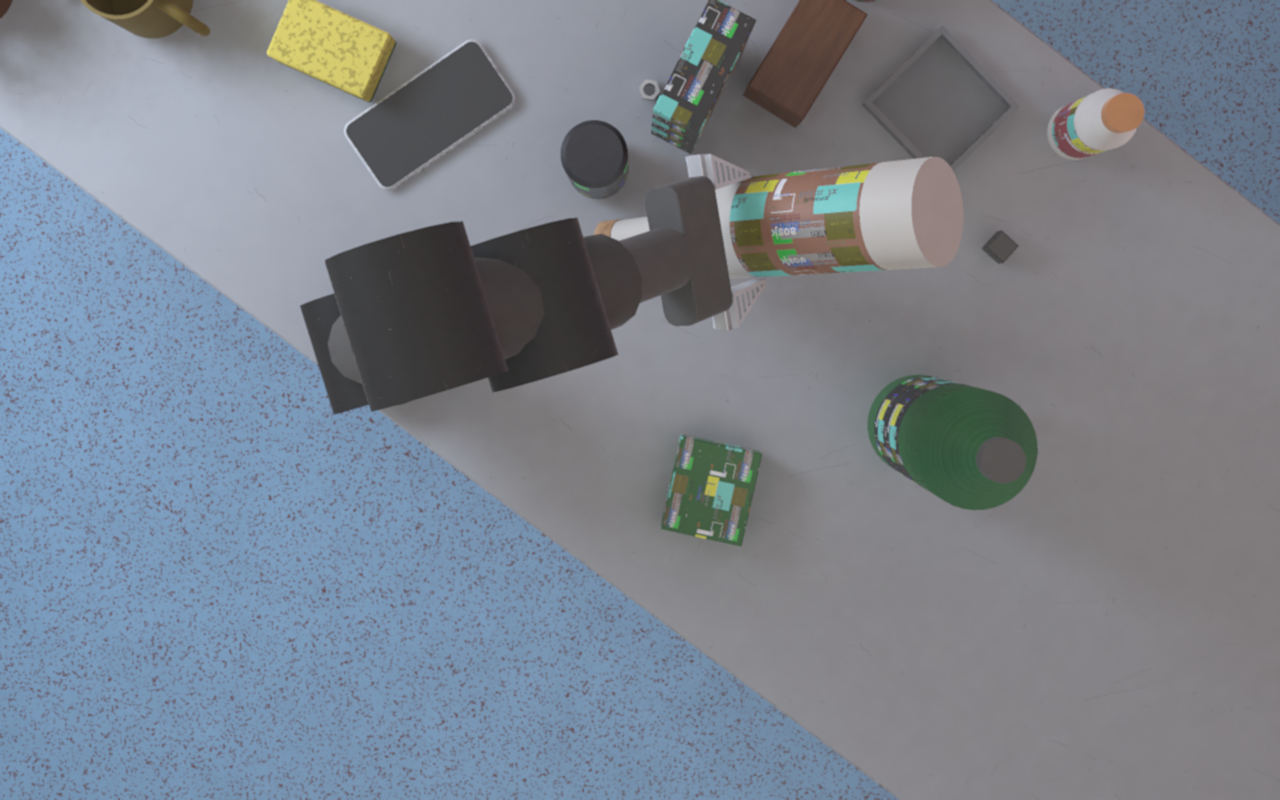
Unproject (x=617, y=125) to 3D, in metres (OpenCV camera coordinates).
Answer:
(-0.019, -0.238, 1.314)

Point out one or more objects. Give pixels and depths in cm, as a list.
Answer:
- block (804, 57): 124.8 cm
- mug (149, 16): 123.8 cm

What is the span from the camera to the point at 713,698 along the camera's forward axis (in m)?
2.02

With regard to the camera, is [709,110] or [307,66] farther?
[307,66]

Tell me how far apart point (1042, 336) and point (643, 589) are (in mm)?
414

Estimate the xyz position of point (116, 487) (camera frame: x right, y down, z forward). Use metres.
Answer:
(-0.689, 0.115, 1.996)

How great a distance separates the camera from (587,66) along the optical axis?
51.60 inches

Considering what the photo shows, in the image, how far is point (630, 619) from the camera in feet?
6.60

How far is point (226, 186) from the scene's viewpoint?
1.32 m

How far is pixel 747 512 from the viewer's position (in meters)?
1.31

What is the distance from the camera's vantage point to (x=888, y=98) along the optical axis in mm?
1310

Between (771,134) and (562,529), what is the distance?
15.35 inches

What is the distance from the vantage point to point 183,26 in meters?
1.31

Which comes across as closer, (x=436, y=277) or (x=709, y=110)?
(x=436, y=277)

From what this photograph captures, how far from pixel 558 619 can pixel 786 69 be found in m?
0.97

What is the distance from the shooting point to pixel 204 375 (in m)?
1.99

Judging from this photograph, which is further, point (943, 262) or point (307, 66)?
point (307, 66)

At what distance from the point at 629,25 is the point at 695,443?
0.36 m
